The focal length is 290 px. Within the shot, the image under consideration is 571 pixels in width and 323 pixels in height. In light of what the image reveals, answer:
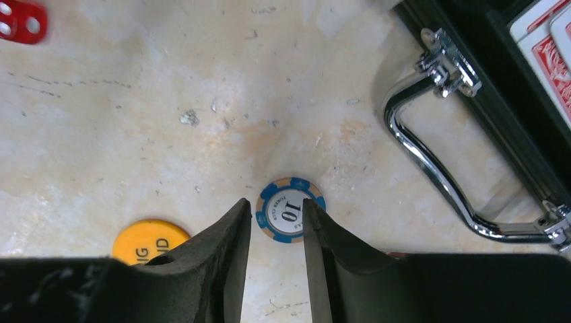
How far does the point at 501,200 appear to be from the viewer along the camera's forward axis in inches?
6.66

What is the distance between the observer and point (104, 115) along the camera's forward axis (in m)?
0.15

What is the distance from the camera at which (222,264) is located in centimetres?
7.9

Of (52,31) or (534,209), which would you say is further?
(534,209)

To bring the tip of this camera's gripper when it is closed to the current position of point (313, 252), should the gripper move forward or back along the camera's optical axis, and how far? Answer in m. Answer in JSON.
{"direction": "back", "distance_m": 0.047}

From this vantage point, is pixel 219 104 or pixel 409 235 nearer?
pixel 219 104

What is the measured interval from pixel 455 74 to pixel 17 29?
0.605ft

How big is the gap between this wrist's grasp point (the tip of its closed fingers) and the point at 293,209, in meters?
0.02

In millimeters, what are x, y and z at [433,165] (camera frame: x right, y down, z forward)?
(78, 1, 153)

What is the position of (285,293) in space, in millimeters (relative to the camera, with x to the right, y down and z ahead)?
(0, 82, 183)

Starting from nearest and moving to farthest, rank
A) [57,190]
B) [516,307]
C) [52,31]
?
[516,307] → [52,31] → [57,190]

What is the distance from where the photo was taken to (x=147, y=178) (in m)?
0.16

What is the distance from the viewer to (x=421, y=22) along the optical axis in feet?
0.38

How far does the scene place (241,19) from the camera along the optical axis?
138mm

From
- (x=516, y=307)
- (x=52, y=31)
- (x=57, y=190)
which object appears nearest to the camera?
(x=516, y=307)

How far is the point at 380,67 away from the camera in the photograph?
146 mm

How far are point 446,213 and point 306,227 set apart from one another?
3.74 inches

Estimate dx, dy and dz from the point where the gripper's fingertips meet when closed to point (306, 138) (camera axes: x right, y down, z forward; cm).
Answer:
(1.5, -3.3, 0.7)

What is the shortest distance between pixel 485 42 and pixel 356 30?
0.183ft

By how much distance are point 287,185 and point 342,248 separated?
0.265ft

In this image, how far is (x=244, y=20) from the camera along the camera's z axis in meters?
0.14

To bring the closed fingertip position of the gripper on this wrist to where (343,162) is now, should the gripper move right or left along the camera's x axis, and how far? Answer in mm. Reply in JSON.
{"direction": "right", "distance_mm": 36}

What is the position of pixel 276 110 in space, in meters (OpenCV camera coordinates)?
(-0.005, -0.027, 0.151)

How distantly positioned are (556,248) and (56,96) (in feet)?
0.86

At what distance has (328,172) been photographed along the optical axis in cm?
16.1

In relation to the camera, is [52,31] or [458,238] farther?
[458,238]
